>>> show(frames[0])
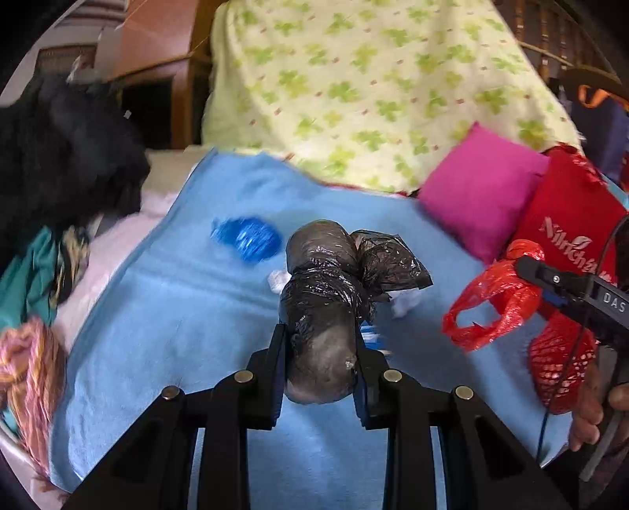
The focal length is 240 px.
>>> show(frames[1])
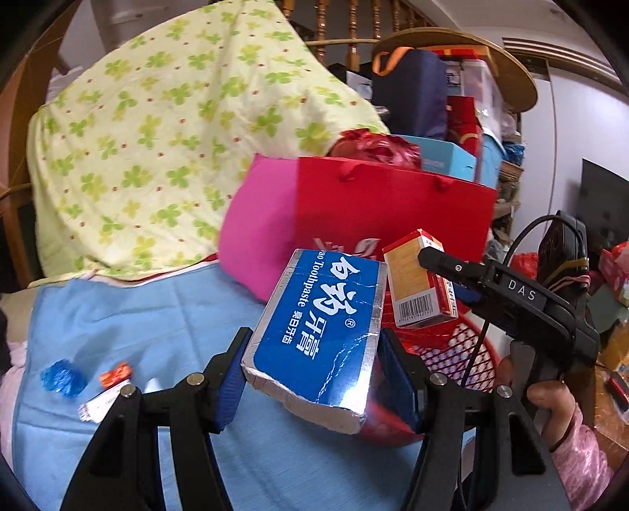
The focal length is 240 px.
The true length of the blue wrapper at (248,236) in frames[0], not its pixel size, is 9.2 centimeters.
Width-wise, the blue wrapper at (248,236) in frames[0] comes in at 6.1 centimeters.
